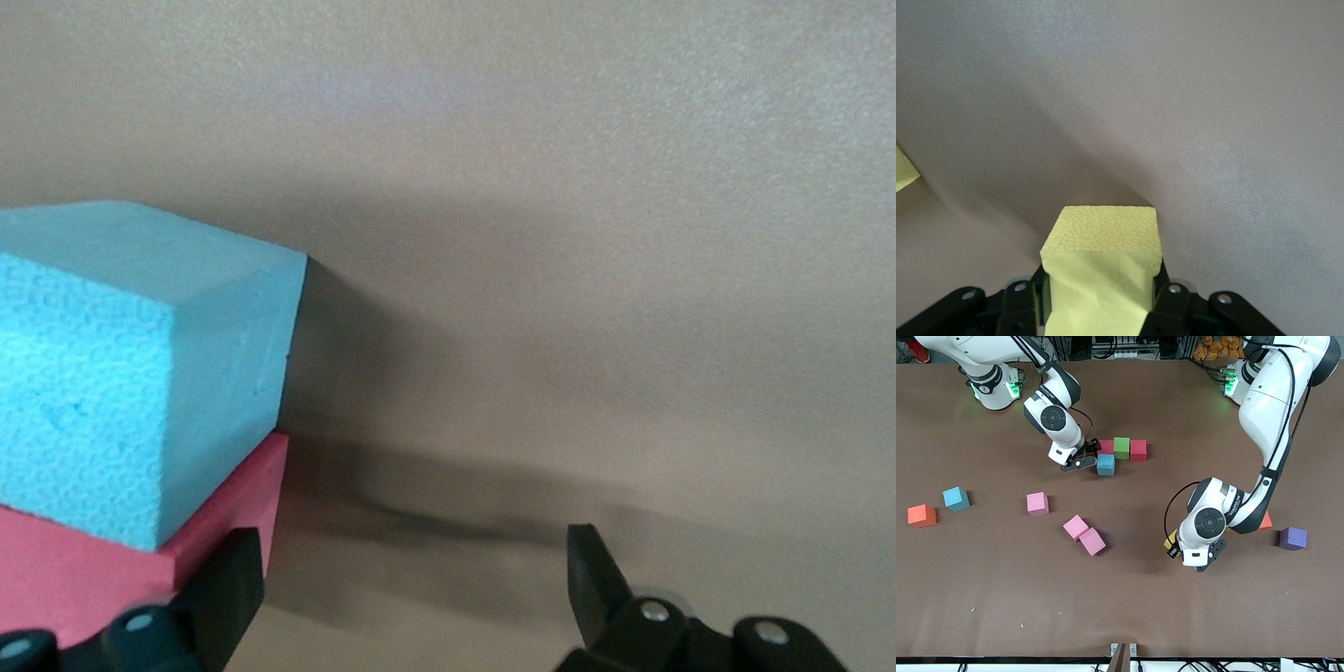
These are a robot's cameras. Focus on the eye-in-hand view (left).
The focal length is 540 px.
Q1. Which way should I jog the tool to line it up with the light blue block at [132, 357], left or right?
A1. left

